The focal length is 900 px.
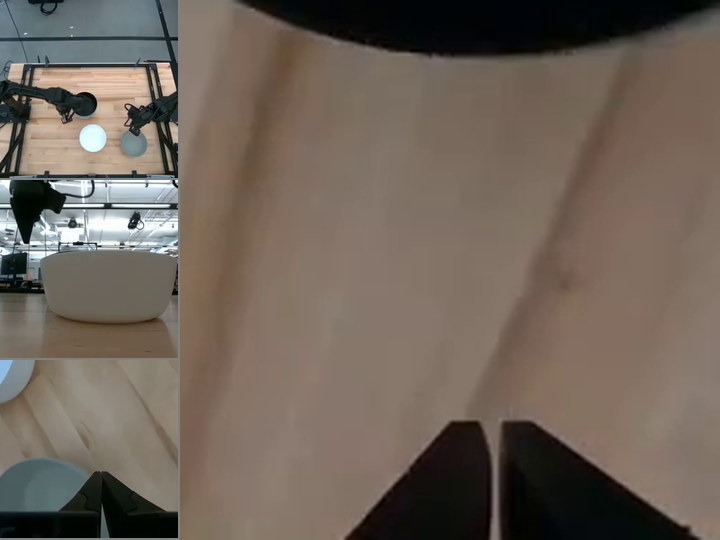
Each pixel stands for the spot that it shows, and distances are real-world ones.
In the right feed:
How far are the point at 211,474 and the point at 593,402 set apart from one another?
111mm

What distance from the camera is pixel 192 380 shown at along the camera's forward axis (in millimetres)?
248

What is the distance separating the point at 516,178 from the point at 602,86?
3.0 centimetres

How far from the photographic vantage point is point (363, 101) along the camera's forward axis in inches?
8.81

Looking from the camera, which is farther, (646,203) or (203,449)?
(203,449)

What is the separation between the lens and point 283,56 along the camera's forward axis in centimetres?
22.2

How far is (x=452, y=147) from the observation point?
225 mm

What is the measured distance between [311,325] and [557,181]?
75 millimetres

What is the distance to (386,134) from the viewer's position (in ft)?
0.74

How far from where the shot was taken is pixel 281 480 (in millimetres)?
254

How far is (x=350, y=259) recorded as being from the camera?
0.771 feet

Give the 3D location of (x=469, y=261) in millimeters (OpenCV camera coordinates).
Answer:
(5, -2, 233)

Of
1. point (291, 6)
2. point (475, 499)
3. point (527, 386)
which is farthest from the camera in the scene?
point (527, 386)

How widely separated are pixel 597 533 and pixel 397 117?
0.16 metres

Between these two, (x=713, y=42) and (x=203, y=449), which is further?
(x=203, y=449)

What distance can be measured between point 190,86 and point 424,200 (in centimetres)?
6.6

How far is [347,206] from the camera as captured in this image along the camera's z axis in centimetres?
23.1

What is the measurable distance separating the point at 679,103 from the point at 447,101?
56 millimetres

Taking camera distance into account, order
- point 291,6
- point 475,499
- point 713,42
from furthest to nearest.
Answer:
point 713,42 > point 291,6 > point 475,499

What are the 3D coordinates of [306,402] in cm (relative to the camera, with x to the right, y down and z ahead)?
(-4.0, 3.7, 24.7)

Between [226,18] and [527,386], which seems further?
[527,386]

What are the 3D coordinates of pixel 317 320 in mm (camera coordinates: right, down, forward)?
(-36, 14, 240)

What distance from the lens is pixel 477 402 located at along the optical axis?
0.24 meters
